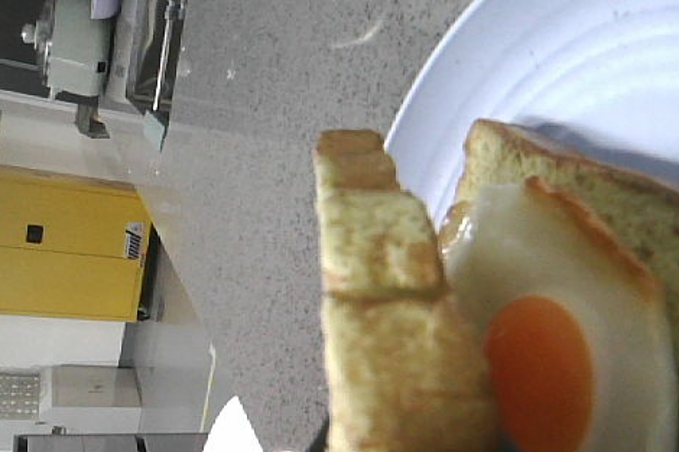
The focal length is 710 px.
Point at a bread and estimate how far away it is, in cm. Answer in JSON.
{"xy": [411, 442], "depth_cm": 7.7}
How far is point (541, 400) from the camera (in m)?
0.15
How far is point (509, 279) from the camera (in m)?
0.17
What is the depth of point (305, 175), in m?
0.41
